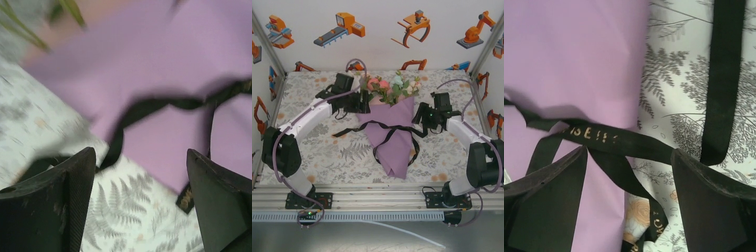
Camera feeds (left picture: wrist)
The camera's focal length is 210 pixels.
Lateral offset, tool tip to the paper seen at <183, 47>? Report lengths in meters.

right: 0.053 meters

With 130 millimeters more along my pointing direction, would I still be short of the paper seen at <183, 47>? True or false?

true

